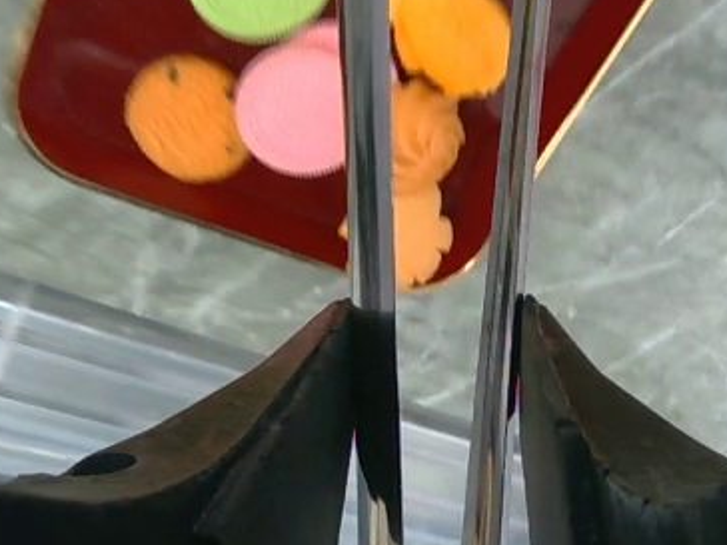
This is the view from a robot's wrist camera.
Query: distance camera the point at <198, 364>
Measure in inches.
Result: 13.3 in
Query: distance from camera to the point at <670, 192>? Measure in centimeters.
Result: 30.9 cm
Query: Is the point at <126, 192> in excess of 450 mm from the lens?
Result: No
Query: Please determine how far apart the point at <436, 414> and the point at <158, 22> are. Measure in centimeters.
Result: 21.1 cm
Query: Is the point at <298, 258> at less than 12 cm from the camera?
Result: No
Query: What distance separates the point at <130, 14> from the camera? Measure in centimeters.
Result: 25.0 cm
